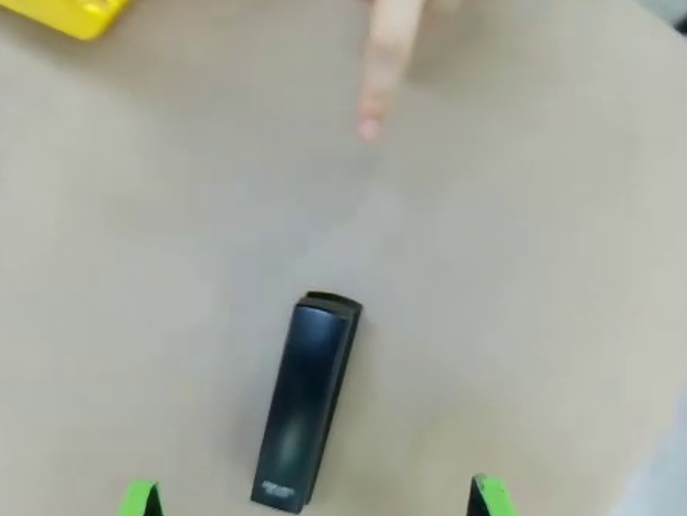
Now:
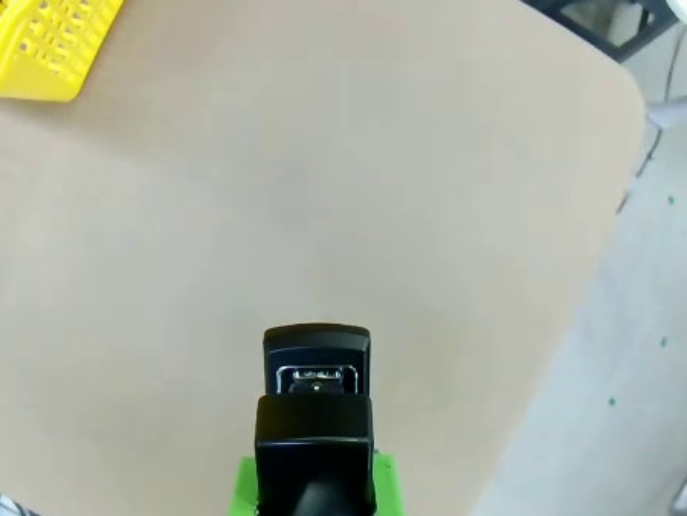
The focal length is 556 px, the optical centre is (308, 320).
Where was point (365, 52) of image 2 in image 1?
[446, 22]
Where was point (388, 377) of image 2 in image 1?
[417, 449]
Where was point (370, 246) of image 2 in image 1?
[420, 259]
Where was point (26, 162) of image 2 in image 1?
[30, 101]
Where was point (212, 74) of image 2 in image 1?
[257, 25]
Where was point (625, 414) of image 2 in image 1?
out of view
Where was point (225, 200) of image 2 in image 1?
[240, 171]
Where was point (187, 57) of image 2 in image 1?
[231, 5]
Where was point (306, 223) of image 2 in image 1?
[338, 215]
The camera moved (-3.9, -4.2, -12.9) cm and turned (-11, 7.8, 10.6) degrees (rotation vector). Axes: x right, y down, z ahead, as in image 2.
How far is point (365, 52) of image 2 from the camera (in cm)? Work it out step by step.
Match in image 1: (446, 22)
Lens distortion: too large to triangulate
Depth ≈ 40.1 cm
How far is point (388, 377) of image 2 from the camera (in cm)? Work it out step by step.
Match in image 1: (417, 449)
Lens distortion: small
With the camera's turn undone = (417, 449) rotated by (11, -7.8, -10.6) degrees = (350, 325)
Shift in y = 325 - 377 = -52 px
Pixels from centre = 325 - 320 = 5 px
Depth = (focal length · move down - pixels from centre · move ahead) / shift = (556 · (-4.2) - 5 · (-12.9)) / (-52) = (-2335.2 - (-64.5)) / (-52) = -2270.7 / (-52) = 43.7 cm
